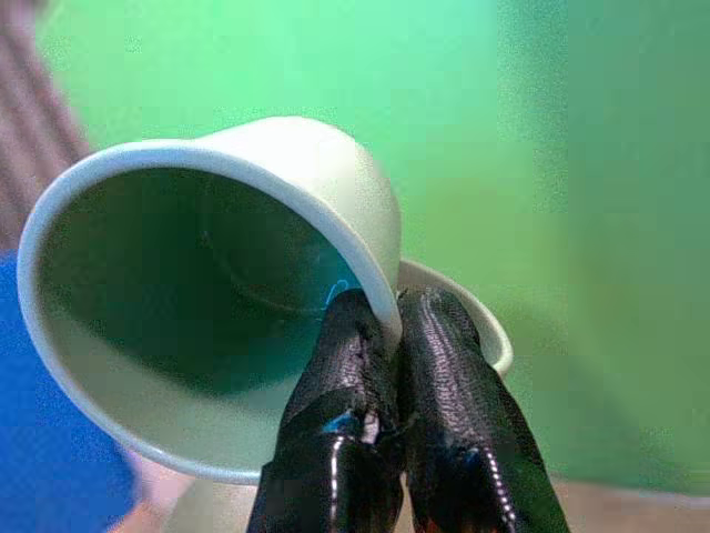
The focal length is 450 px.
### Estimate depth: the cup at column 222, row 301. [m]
0.152 metres

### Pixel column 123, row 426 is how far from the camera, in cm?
9.2 centimetres

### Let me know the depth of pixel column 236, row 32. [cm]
29.0 centimetres

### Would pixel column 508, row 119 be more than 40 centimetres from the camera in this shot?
nope

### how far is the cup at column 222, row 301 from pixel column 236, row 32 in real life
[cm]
21.5 centimetres

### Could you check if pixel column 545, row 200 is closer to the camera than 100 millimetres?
nope

